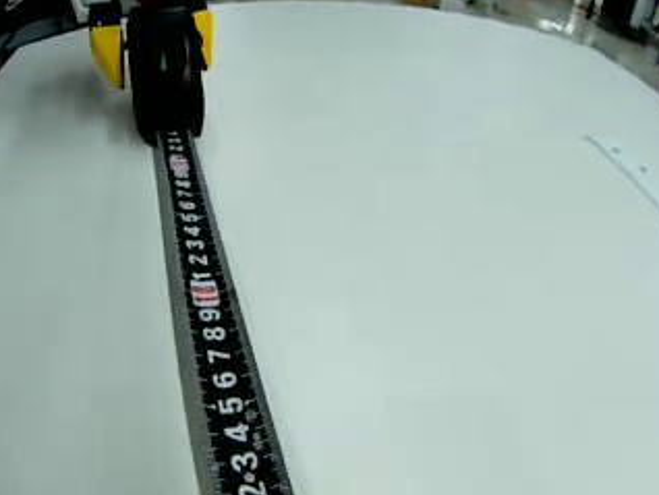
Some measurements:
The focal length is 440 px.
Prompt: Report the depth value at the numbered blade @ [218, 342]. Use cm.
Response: 15.1 cm

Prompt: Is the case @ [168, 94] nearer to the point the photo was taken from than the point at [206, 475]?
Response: no

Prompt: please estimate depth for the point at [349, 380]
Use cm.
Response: 15.7 cm

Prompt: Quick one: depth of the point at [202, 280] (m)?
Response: 0.171 m

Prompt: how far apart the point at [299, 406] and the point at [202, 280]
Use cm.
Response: 6.5 cm

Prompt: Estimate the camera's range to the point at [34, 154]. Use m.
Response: 0.246 m

